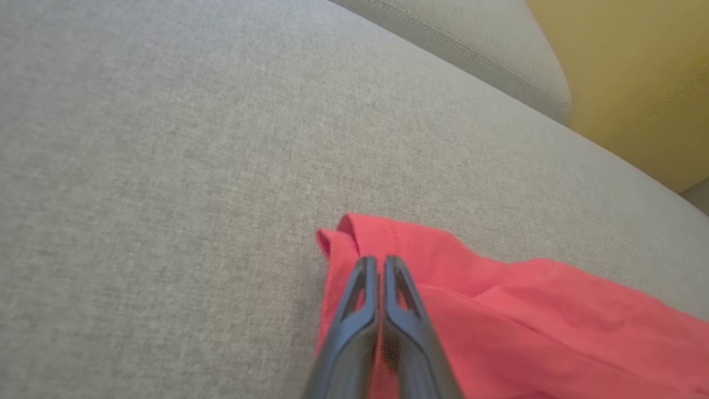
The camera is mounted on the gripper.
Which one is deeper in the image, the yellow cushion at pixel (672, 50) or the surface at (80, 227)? Of the surface at (80, 227) and the yellow cushion at pixel (672, 50), the more remote from the camera is the yellow cushion at pixel (672, 50).
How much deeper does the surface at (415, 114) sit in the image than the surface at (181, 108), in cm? Subtracting the depth of the surface at (181, 108) from that of the surface at (415, 114) gives 7.6 centimetres.
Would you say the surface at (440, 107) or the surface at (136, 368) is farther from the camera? Between the surface at (136, 368) and the surface at (440, 107), the one that lies farther from the camera is the surface at (440, 107).
